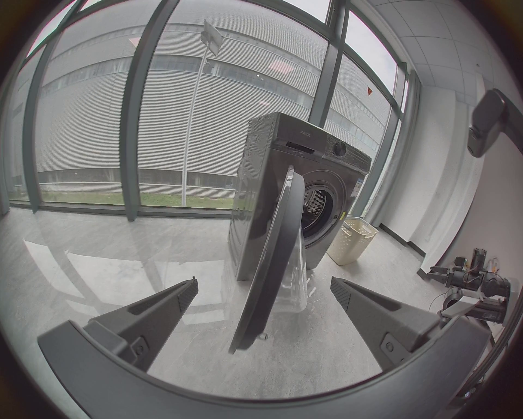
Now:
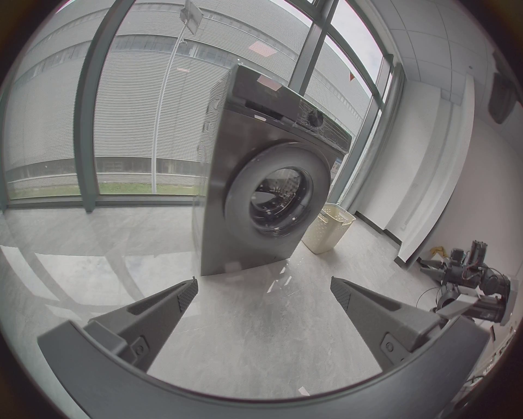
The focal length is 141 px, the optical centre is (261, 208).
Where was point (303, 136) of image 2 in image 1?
[330, 165]
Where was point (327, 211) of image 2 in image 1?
[351, 224]
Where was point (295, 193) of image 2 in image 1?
[322, 209]
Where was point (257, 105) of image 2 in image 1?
[295, 145]
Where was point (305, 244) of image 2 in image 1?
[329, 256]
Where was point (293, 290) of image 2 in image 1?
[318, 297]
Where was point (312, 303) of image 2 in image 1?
[334, 310]
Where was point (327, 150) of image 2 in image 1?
[350, 174]
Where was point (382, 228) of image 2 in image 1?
[407, 240]
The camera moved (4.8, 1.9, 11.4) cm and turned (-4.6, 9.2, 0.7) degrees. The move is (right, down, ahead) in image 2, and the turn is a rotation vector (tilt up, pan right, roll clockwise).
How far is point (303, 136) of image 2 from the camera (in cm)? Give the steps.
Same point in image 1: (330, 165)
Lens distortion: too large to triangulate
Estimated depth ≈ 43.5 cm
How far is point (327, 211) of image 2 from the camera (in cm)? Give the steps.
Same point in image 1: (351, 224)
Lens distortion: too large to triangulate
Estimated depth ≈ 124.2 cm
